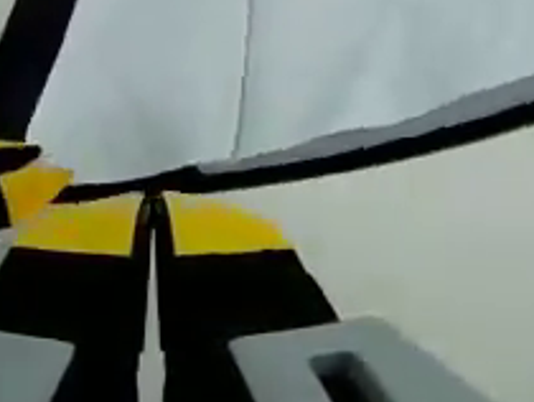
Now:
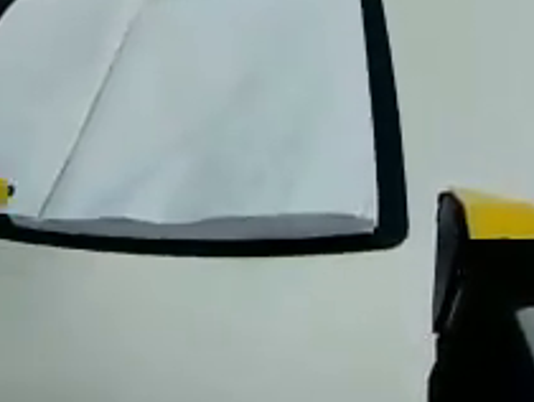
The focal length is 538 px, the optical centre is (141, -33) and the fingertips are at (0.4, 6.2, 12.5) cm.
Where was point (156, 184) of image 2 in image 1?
[370, 78]
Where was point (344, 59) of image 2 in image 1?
out of view
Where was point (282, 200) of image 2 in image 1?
[526, 56]
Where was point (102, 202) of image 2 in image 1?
[309, 117]
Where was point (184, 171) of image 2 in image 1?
[398, 55]
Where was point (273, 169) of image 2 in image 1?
[498, 22]
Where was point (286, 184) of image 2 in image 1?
[522, 36]
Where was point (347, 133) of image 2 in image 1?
out of view
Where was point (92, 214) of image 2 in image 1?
[303, 136]
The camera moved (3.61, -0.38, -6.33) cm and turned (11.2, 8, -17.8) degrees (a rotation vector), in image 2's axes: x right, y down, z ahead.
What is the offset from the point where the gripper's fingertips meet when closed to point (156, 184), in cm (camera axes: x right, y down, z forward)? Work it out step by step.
In image 1: (370, 78)
Lens distortion: too large to triangulate
Estimated depth ≈ 28.2 cm
Right of the camera ≈ 0.8 cm
Down from the camera ≈ 12.1 cm
Offset = (right, down, depth) - fingertips = (0.8, 12.1, 28.2) - (0.4, 6.2, 12.5) = (0.4, 5.9, 15.7) cm
Between the fingers? no
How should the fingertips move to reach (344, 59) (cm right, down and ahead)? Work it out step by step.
In image 1: out of view, so can't triangulate
Estimated depth ≈ 32.0 cm
Right of the camera ≈ 12.9 cm
Down from the camera ≈ 5.8 cm
Offset = (right, down, depth) - fingertips = (12.9, 5.8, 32.0) - (0.4, 6.2, 12.5) = (12.5, -0.4, 19.5) cm
Between the fingers? no
